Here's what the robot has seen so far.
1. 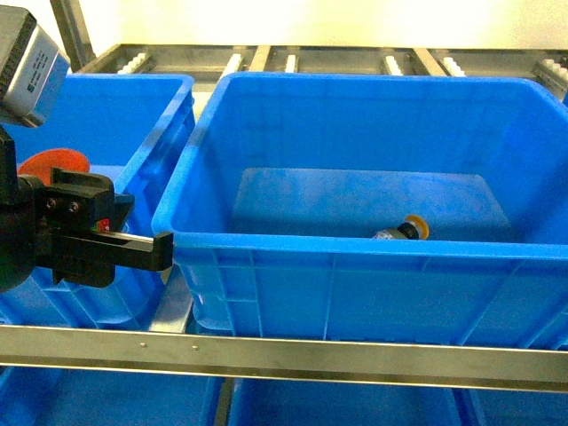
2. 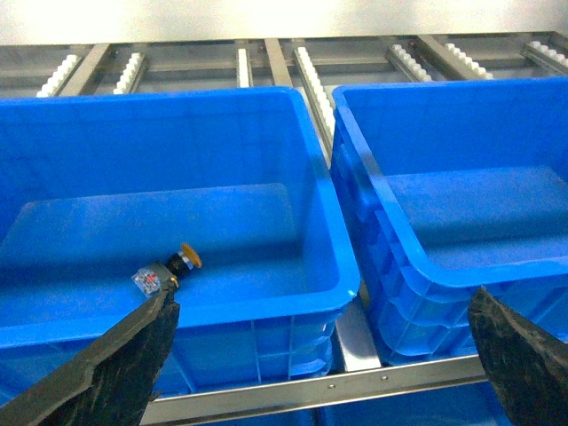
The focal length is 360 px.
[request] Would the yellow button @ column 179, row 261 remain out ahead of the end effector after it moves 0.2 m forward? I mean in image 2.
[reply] Yes
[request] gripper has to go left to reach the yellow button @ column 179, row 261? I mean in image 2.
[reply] Yes
